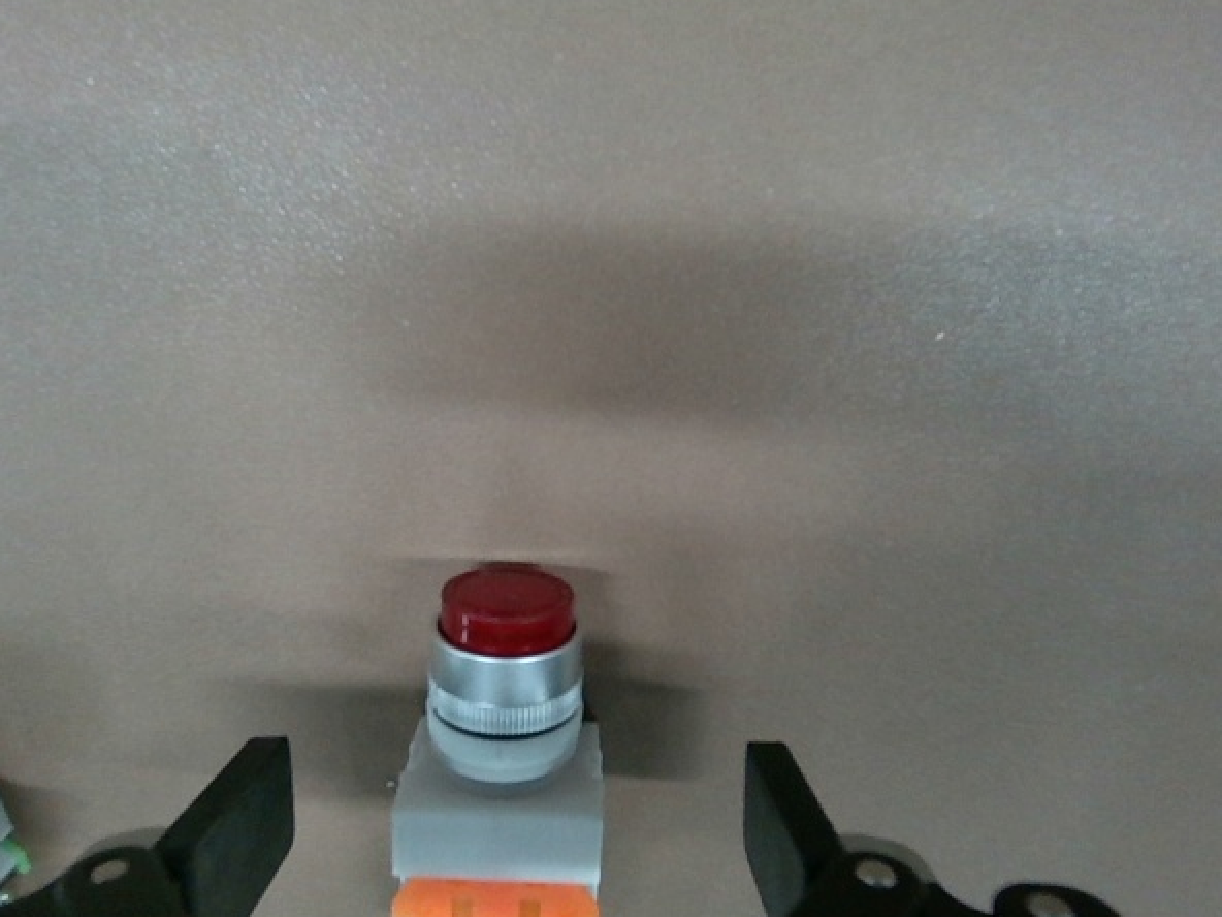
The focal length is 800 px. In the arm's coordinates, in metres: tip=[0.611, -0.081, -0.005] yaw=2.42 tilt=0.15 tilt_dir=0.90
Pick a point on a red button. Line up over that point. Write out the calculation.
Red button: pixel (502, 756)
Spot straight below the gripper: (517, 788)
Offset right in the image ≈ -0.001 m
Offset up in the image ≈ 0.023 m
Image right, in the arm's axes = (cos(yaw), sin(yaw)) = (cos(2.42), sin(2.42)) = (-0.751, 0.661)
Image up, in the arm's axes = (-sin(yaw), cos(yaw)) = (-0.661, -0.751)
Move = offset right · image right + offset up · image up = -0.001 · (-0.751, 0.661) + 0.023 · (-0.661, -0.751) = (-0.014, -0.018) m
Target = tip + move = (0.611, -0.081) + (-0.014, -0.018) = (0.597, -0.099) m
Length of the move = √((-0.014)² + (-0.018)²) = 0.023 m
Lined up already (within 0.02 m)? 0.023 ≥ 0.02, so no
